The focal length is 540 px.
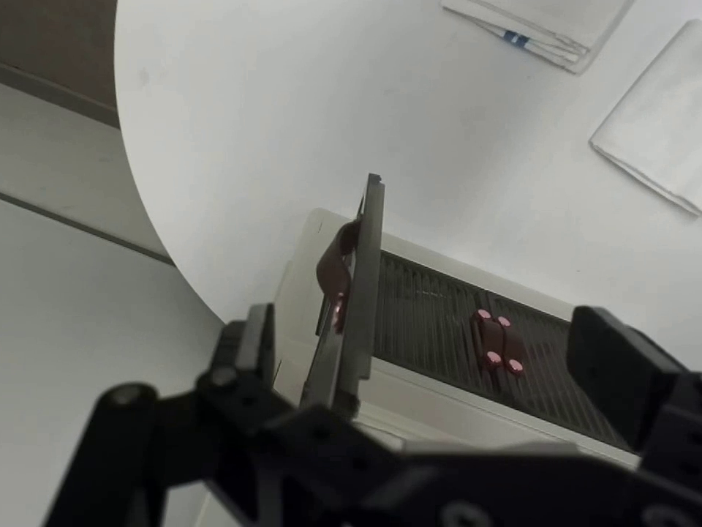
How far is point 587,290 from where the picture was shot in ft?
2.367

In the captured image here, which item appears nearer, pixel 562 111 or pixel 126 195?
pixel 562 111

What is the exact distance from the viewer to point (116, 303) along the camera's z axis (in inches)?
33.99

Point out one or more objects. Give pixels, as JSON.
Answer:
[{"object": "cabinet door", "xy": [369, 285]}]

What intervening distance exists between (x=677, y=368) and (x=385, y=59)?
1.774 ft

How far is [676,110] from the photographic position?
1.931ft

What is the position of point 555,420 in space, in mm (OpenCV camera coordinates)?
(189, 146, 512)

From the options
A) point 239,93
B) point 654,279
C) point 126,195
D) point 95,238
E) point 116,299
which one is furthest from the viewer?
point 126,195

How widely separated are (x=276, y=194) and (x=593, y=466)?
0.638 meters

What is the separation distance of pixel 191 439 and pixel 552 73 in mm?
595

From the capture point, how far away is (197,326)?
0.889 meters

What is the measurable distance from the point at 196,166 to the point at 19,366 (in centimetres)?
36.4

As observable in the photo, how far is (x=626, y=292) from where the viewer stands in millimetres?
717

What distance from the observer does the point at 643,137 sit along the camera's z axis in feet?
1.990

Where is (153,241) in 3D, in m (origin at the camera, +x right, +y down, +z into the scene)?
(-0.386, -0.042, 1.030)

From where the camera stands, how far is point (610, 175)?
2.105 feet

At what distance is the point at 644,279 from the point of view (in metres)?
0.706
